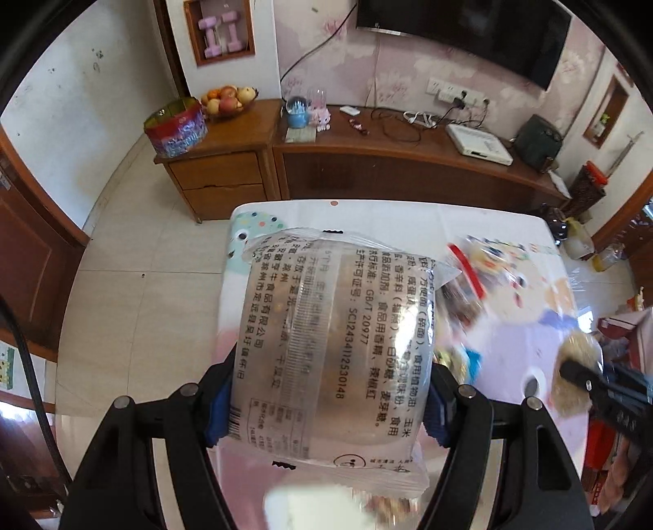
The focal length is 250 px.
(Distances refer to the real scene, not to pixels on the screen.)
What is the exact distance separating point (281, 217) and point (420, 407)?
36.0 centimetres

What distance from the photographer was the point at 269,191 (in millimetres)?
1023

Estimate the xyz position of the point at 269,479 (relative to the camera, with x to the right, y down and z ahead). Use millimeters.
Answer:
(-68, 249, 227)

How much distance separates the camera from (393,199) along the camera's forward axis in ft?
3.990

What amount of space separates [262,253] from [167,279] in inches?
47.89

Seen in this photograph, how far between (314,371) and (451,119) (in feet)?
4.969

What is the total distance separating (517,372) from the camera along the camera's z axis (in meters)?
0.277

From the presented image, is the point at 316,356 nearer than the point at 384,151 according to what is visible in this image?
Yes

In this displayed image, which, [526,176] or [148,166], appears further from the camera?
[148,166]

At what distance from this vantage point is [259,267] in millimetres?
95

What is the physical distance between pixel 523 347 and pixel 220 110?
118.6cm

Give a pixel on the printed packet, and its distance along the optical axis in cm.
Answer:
(331, 351), 8.1 cm

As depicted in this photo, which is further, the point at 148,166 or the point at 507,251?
the point at 148,166

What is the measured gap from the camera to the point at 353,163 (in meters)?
1.009

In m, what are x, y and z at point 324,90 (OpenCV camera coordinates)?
(-0.003, -0.943, 1.016)

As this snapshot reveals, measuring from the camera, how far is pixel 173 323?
0.967 metres

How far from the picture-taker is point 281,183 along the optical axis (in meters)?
1.113

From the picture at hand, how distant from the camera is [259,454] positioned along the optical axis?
7.4 centimetres
